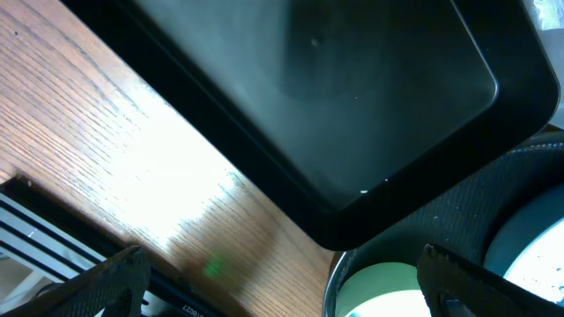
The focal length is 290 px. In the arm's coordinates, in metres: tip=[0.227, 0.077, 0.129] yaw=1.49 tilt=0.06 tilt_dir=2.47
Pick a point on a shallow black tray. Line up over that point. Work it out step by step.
Shallow black tray: at (341, 224)
Where the gripper would land: (277, 130)
Error right in the image ≈ 0.055 m
Error up in the image ≈ -0.080 m
Image right, in the arm's axes = (cos(yaw), sin(yaw)) = (cos(1.49), sin(1.49)) = (0.081, 0.997)
Image up, in the arm's axes = (-sin(yaw), cos(yaw)) = (-0.997, 0.081)
Move = error right × image right + error up × image up = 0.055 × (0.081, 0.997) + (-0.080) × (-0.997, 0.081) = (0.084, 0.048) m
New position = tip + move = (0.227, 0.077) + (0.084, 0.048) = (0.311, 0.125) m
Distance to move = √(0.084² + 0.048²) = 0.097 m
Already lined up (within 0.02 m)? 0.097 ≥ 0.02, so no
